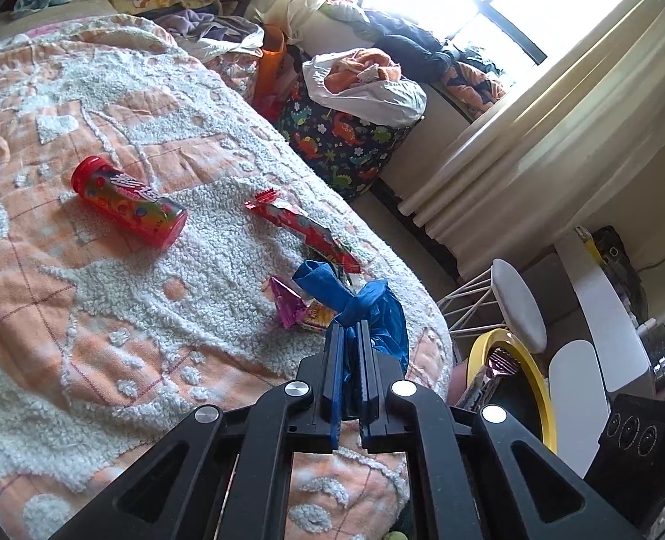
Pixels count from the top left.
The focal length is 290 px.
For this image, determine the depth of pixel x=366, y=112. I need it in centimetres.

~87.8 centimetres

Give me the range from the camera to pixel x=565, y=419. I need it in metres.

~0.476 metres

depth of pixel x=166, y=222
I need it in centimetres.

~15.3 centimetres

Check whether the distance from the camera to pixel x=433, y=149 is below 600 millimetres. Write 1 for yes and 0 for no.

0

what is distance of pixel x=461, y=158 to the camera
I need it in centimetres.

~104.8 centimetres

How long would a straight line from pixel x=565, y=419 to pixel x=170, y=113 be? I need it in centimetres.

~96.7 centimetres

